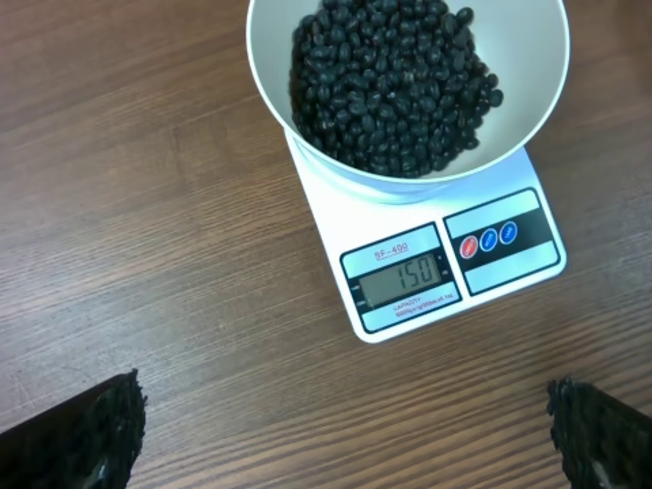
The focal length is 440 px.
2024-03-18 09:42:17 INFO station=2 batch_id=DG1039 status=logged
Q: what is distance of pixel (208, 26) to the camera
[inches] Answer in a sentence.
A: That's 13.7 inches.
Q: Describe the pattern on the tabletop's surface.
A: The tabletop has a brown wood grain with darker and lighter streaks.
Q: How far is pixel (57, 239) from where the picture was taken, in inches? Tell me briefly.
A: 12.7 inches or so.
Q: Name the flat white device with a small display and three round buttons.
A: A digital kitchen scale
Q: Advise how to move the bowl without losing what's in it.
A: Grip the bowl firmly by its rim and keep it level so the contents don't spill.
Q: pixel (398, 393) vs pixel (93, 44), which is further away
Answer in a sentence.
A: It would be pixel (93, 44).
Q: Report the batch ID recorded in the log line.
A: The batch ID recorded is DG1039.
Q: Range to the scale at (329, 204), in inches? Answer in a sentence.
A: I'd estimate 11.5 inches.
